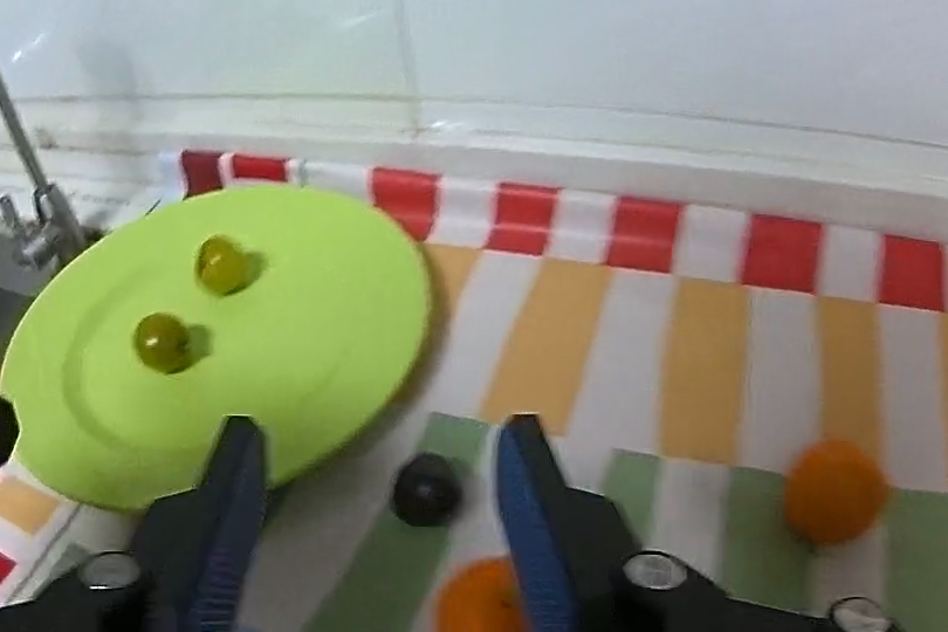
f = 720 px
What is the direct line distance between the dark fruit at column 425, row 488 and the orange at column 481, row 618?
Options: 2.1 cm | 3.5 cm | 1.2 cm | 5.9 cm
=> 5.9 cm
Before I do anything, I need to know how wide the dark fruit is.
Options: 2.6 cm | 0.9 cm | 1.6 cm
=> 2.6 cm
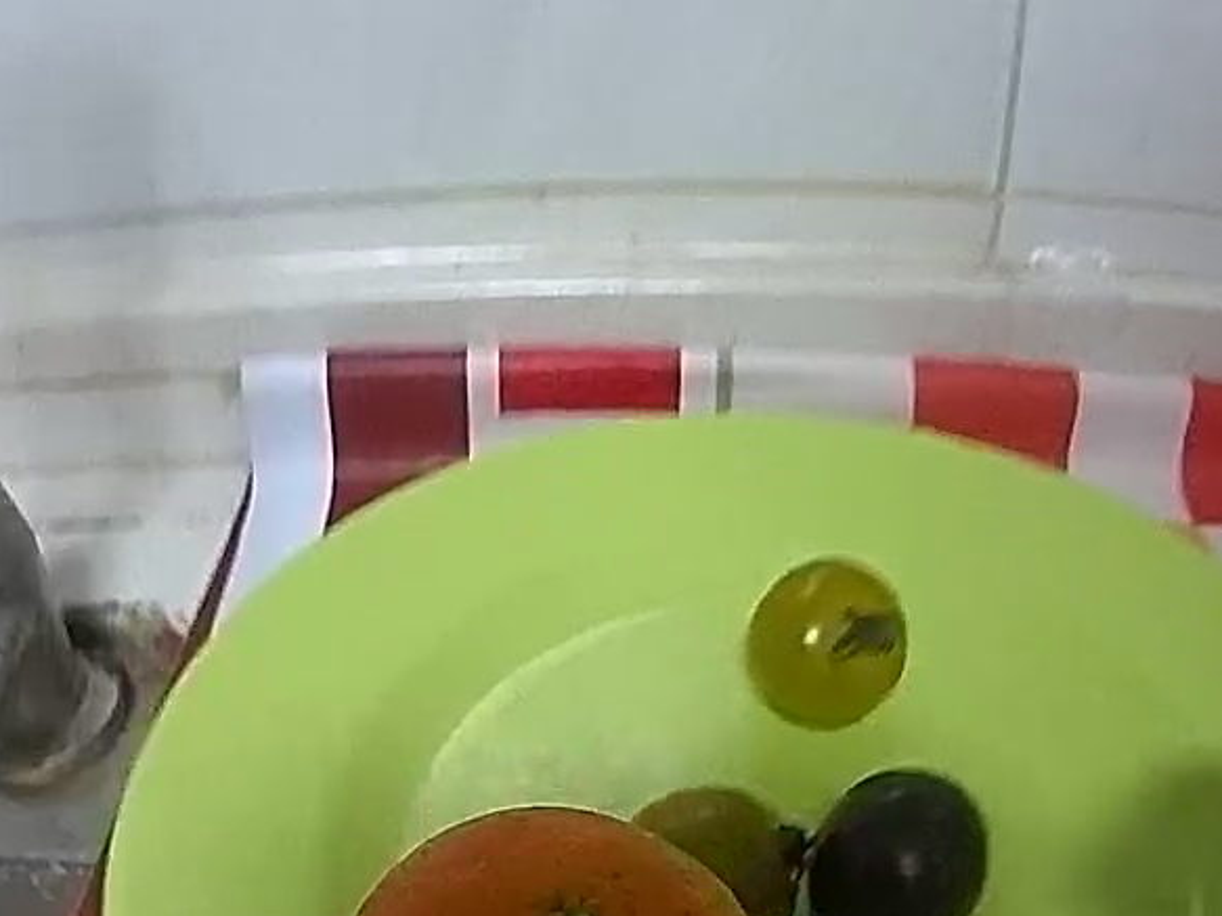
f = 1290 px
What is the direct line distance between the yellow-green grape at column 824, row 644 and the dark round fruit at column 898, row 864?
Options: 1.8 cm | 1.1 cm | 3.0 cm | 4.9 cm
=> 4.9 cm
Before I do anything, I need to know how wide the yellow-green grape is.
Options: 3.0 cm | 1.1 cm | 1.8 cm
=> 3.0 cm
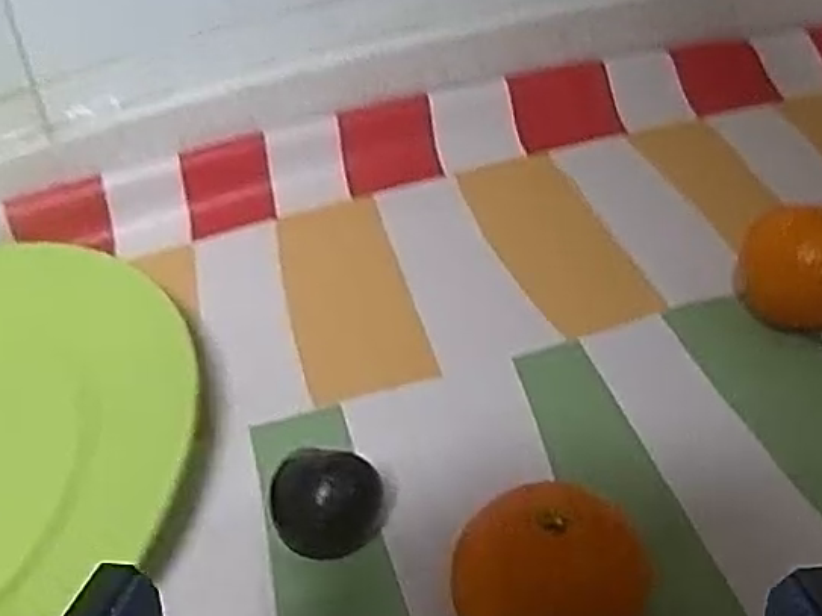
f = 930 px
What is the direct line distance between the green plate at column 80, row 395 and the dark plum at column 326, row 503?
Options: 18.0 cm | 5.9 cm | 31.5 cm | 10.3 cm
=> 10.3 cm
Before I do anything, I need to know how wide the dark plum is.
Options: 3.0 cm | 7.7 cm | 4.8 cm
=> 3.0 cm
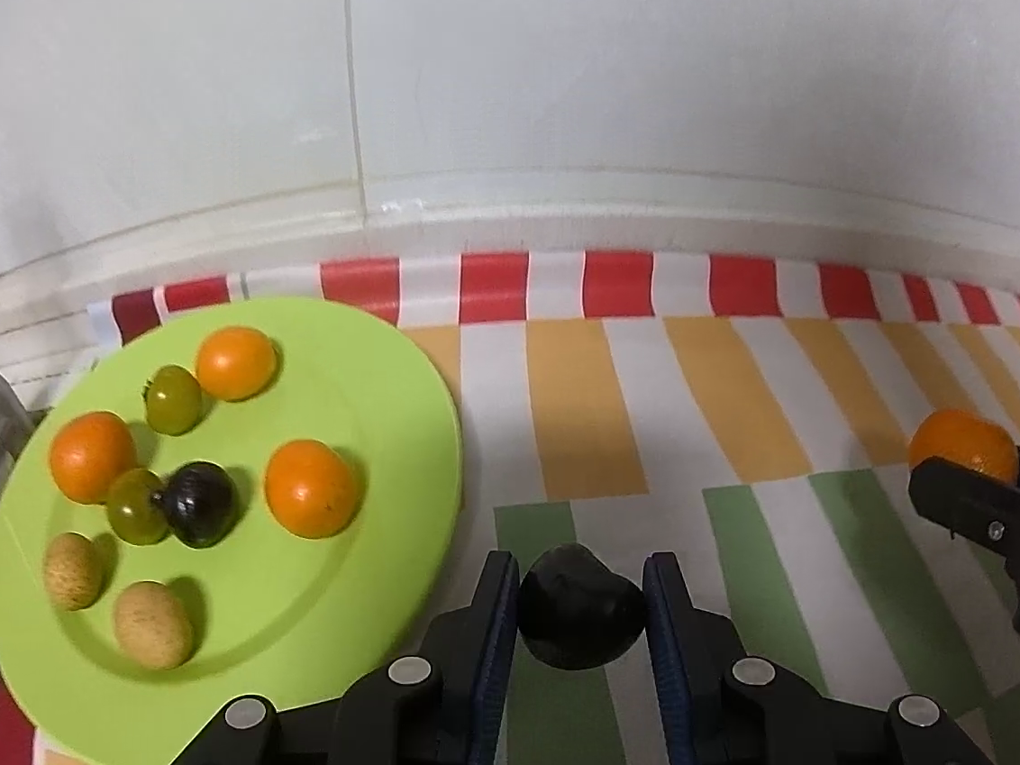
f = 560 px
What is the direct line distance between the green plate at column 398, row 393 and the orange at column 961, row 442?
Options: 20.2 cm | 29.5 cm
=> 20.2 cm
